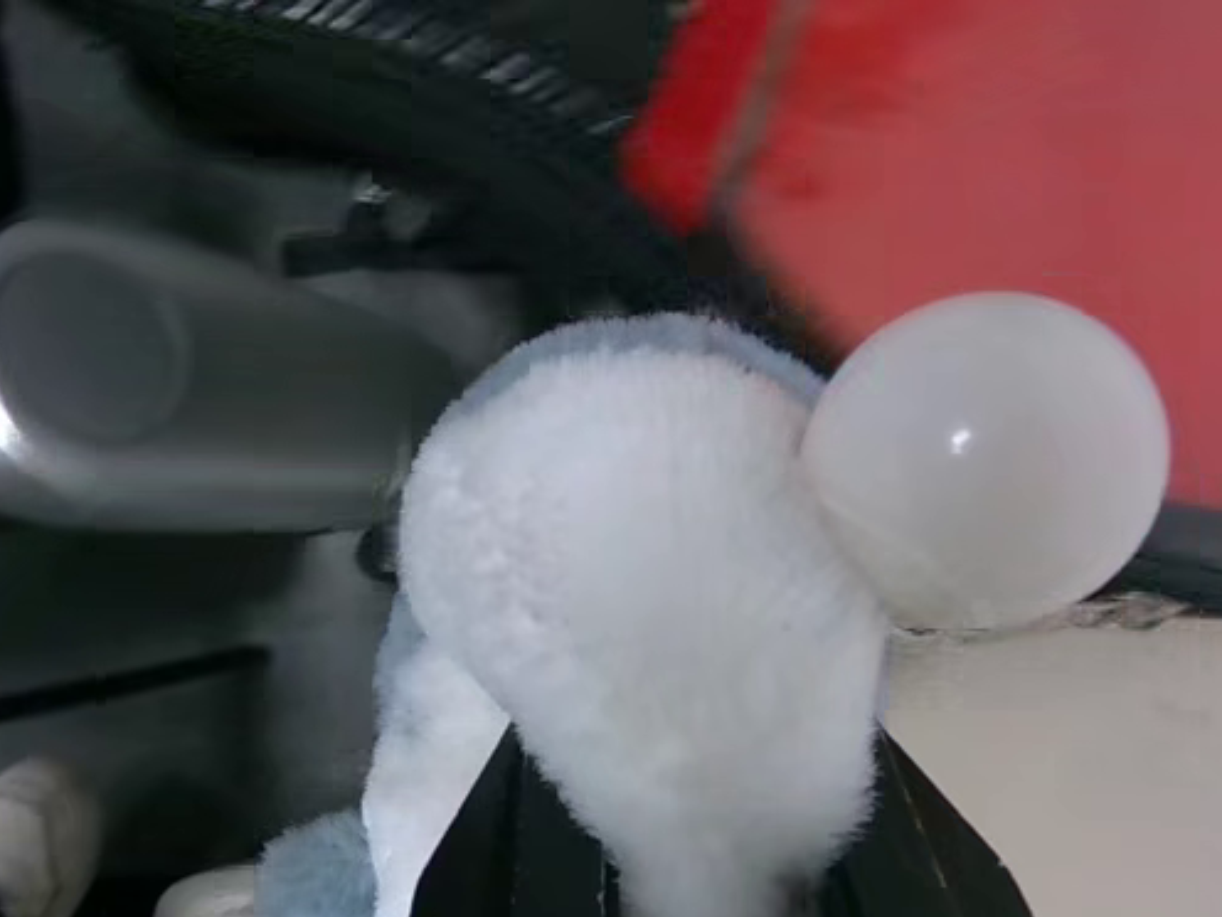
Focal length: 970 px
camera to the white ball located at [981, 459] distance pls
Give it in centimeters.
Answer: The depth is 6.3 centimeters.
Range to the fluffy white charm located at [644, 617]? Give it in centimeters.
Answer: Roughly 6.5 centimeters from the viewpoint.
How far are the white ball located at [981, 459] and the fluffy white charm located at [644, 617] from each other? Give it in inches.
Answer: Around 1.0 inches.
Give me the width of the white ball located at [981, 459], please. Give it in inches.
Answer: I'd put it at 0.9 inches.
